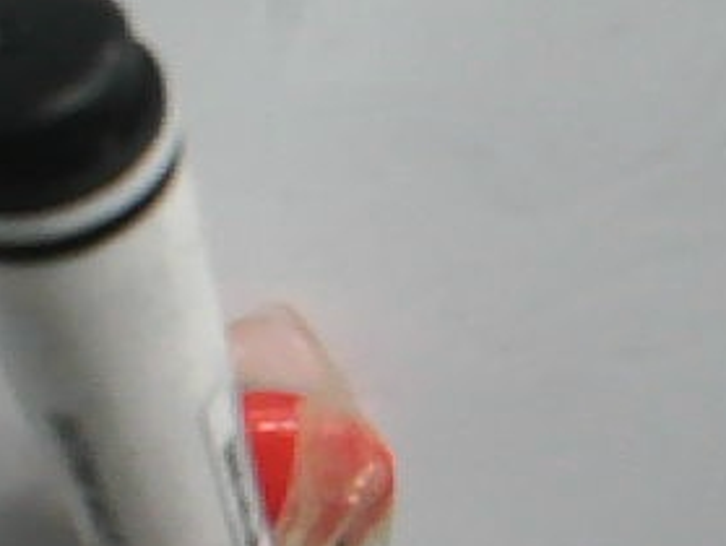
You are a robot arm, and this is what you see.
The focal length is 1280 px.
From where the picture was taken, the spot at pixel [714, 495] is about 6.7 inches away.
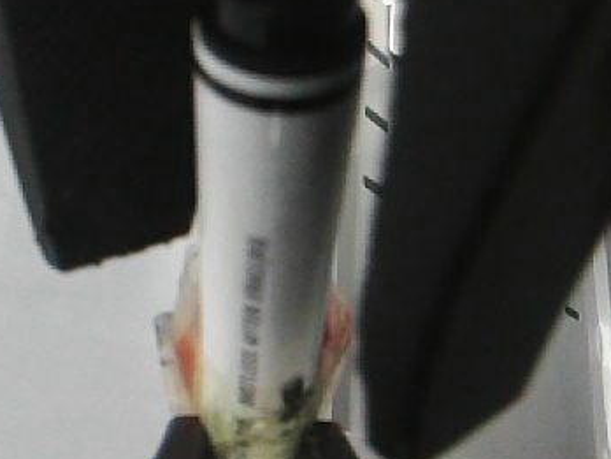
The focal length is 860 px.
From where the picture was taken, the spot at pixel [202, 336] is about 4.1 inches away.
